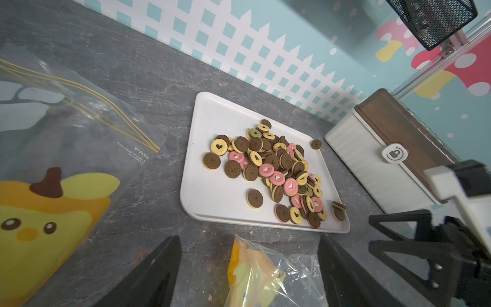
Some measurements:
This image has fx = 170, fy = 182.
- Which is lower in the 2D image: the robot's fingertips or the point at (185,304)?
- In the 2D image, the point at (185,304) appears lower than the robot's fingertips.
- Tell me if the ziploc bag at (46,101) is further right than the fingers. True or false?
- False
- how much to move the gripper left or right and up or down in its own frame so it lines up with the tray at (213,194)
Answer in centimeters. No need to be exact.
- Go 5 centimeters left and 9 centimeters down.
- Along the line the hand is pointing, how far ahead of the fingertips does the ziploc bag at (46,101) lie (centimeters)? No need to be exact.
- Close to 11 centimeters.
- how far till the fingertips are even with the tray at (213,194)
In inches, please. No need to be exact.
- Around 6 inches to go.
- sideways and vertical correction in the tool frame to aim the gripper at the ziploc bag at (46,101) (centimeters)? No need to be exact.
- Move 20 centimeters left and 5 centimeters up.
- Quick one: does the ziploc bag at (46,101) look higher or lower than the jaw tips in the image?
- The ziploc bag at (46,101) is higher in the image.
